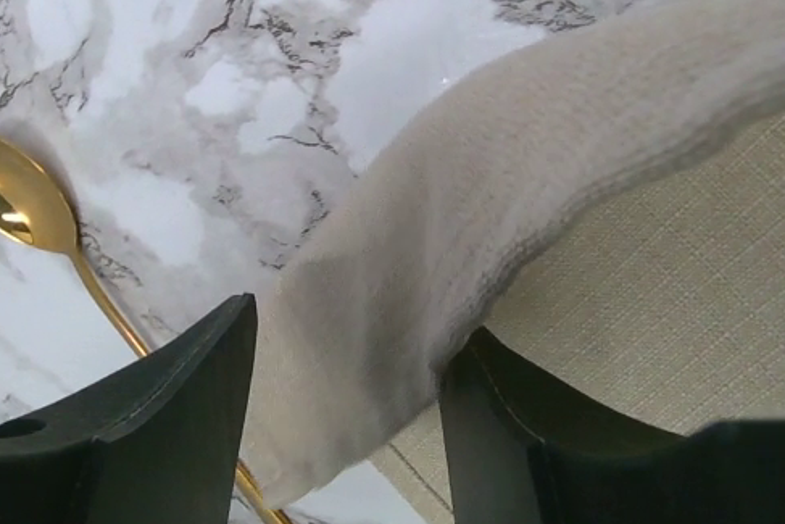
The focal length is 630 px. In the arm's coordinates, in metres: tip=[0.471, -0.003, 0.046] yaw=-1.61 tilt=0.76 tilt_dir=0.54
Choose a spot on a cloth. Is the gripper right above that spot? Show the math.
Cloth: at (597, 112)
Spot straight below the gripper: (372, 293)
Offset right in the picture ≈ 0.051 m
Offset up in the picture ≈ 0.048 m
Picture right, in the arm's axes = (cos(yaw), sin(yaw)) = (cos(-1.61), sin(-1.61)) = (-0.039, -0.999)
Picture up, in the arm's axes = (-sin(yaw), cos(yaw)) = (0.999, -0.039)
Move = offset right × picture right + offset up × picture up = 0.051 × (-0.039, -0.999) + 0.048 × (0.999, -0.039) = (0.046, -0.053) m
New position = tip + move = (0.471, -0.003) + (0.046, -0.053) = (0.517, -0.056) m
Length of the move = √(0.046² + (-0.053)²) = 0.070 m
Lined up (within 0.02 m)? 0.070 ≥ 0.02, so no
